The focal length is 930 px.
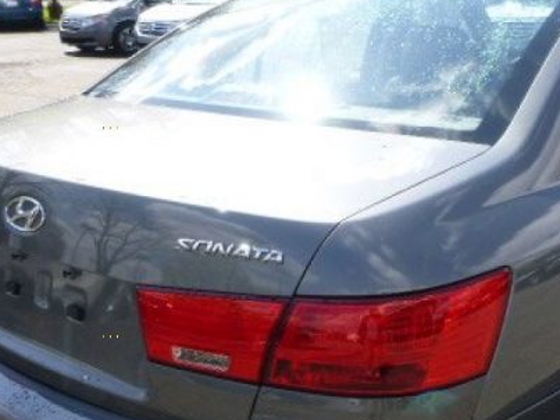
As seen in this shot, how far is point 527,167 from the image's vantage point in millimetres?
2055

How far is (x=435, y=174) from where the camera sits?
6.44ft

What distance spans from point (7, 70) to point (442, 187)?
15.7m

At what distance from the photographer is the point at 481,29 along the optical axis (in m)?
2.58

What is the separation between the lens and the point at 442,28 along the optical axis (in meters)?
2.64

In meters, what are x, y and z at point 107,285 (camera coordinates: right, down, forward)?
(-0.35, 0.16, 1.94)

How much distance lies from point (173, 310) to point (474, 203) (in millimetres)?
646

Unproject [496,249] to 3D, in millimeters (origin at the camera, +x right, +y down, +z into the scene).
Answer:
(436, 79, 1837)

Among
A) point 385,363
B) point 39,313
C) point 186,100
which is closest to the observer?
point 385,363

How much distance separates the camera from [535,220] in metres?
1.97

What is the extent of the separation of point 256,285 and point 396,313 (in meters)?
0.27

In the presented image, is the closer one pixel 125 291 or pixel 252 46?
pixel 125 291

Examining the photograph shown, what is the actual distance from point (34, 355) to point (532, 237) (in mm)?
1137

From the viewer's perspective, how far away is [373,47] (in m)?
2.64

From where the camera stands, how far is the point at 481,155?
6.75 ft

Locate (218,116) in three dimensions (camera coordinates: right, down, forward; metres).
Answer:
(-0.16, -0.25, 2.50)

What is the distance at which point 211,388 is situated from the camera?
1.82 metres

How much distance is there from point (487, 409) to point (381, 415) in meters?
0.25

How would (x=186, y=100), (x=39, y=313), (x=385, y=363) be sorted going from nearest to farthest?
(x=385, y=363), (x=39, y=313), (x=186, y=100)

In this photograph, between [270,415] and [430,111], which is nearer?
[270,415]

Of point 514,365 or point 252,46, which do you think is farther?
point 252,46

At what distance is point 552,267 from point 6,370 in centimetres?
127

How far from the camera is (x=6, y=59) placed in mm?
18723
